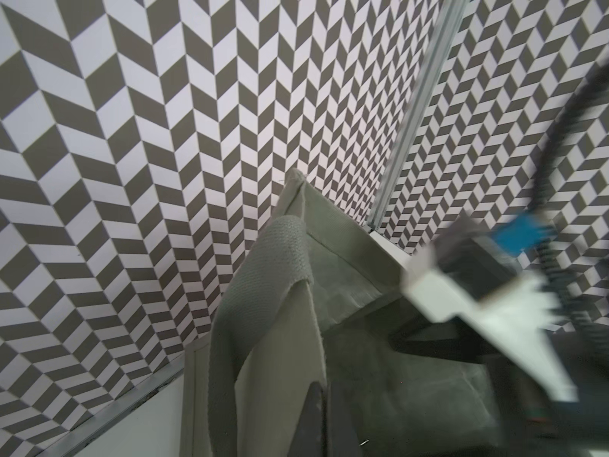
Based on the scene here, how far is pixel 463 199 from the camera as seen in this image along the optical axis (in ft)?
1.950

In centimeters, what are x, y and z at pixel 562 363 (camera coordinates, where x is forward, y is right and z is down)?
(12.6, 13.3, 6.5)

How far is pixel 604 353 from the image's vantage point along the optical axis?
0.119 metres

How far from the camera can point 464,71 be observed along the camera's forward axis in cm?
51.0

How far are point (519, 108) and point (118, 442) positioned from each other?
79.6 cm

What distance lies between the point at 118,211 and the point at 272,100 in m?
0.200

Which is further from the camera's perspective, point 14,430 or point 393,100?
point 393,100

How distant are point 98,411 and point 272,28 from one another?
1.637 ft

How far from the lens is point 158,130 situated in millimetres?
238

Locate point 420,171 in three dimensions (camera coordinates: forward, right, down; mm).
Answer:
(636, 286, -129)

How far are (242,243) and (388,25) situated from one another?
0.379m

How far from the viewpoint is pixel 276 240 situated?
4.77 inches

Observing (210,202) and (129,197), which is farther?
(210,202)

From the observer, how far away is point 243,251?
16.08 inches

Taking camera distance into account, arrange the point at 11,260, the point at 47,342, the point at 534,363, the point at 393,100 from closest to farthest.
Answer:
1. the point at 534,363
2. the point at 11,260
3. the point at 47,342
4. the point at 393,100

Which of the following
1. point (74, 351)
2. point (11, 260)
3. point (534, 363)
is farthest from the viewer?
point (74, 351)

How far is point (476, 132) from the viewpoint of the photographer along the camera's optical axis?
1.744 feet

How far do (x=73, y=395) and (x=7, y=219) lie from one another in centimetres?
23.7

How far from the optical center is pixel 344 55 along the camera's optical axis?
36.2cm

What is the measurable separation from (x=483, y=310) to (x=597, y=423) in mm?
67

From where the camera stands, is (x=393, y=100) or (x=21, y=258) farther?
(x=393, y=100)

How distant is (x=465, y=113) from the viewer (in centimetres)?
53.3

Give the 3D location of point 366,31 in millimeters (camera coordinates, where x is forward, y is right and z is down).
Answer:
(367, 87, -256)
